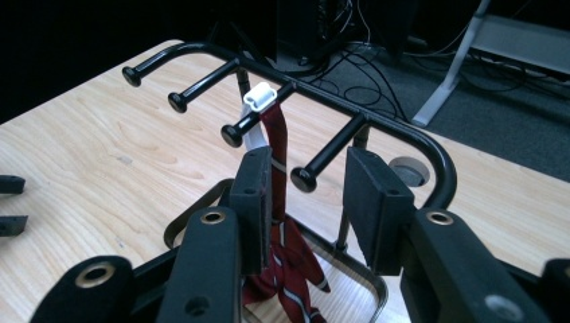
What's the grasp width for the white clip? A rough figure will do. 11 millimetres
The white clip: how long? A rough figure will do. 15 millimetres
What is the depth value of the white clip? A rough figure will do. 144 millimetres
